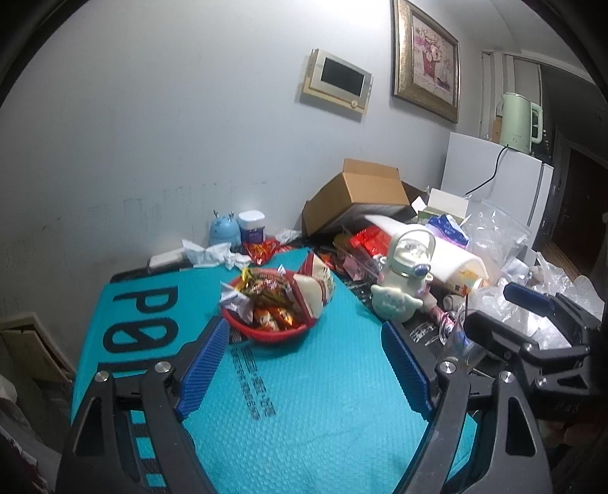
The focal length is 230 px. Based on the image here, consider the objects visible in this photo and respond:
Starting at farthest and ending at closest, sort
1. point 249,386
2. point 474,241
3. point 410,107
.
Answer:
point 410,107 → point 474,241 → point 249,386

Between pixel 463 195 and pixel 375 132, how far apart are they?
0.477 meters

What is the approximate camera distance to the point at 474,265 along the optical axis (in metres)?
0.425

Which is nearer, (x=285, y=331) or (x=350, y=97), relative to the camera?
(x=285, y=331)

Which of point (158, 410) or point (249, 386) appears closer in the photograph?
point (158, 410)

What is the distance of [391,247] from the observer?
15.32 inches

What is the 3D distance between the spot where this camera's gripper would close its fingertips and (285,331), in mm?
220

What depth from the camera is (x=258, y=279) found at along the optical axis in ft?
1.224

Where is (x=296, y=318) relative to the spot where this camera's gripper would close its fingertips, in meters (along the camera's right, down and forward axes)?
(-0.010, 0.064, 0.235)

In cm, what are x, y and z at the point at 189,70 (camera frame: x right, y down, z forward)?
(-27.5, -45.4, 38.2)

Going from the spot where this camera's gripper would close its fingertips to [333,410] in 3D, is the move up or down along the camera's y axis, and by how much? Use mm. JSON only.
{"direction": "down", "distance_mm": 183}

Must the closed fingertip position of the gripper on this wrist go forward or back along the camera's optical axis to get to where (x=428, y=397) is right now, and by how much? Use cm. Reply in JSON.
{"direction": "back", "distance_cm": 6.7}

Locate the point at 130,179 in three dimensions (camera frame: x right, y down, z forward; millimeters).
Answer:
(-432, -195, 446)

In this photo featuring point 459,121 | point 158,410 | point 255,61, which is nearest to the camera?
point 158,410

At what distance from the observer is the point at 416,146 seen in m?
0.835

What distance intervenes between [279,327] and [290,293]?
59 mm

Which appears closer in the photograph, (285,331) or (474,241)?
(285,331)

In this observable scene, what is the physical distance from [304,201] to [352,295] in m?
0.359

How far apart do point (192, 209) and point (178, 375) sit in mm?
585

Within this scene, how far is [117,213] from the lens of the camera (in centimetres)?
46.1

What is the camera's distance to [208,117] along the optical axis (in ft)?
1.551

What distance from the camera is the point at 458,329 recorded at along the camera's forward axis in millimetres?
318

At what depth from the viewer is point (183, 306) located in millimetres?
435

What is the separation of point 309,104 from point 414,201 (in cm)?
43.7

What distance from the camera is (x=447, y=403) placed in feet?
0.178

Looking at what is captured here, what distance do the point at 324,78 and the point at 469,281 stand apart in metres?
0.656

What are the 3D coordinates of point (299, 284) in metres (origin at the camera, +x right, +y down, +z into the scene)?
(-0.005, 0.040, 0.345)
